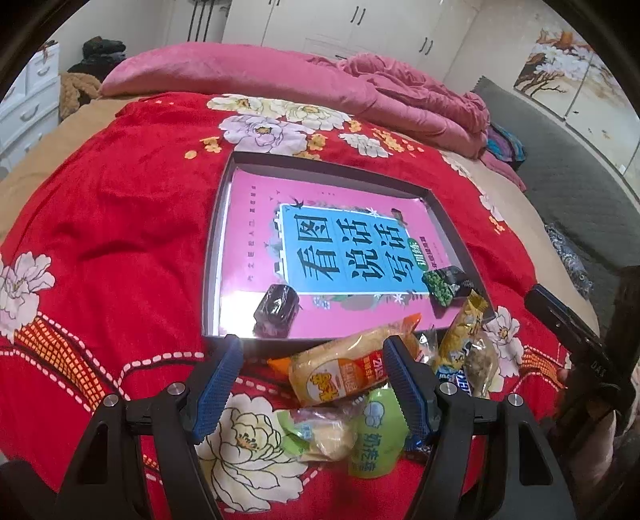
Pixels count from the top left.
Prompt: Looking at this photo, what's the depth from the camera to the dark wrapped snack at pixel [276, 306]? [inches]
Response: 6.7 in.

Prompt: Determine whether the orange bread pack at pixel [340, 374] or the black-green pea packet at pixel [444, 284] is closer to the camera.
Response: The orange bread pack.

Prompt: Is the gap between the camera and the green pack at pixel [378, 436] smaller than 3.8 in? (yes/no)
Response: No.

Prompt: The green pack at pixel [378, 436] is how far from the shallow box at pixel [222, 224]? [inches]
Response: 8.8 in.

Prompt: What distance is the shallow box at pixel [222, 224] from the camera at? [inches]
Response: 8.9 in.

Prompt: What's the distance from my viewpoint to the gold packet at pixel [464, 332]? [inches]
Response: 6.8 in.

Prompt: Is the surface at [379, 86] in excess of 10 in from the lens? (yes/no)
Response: Yes.

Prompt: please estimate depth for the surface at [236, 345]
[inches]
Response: 4.2 in.

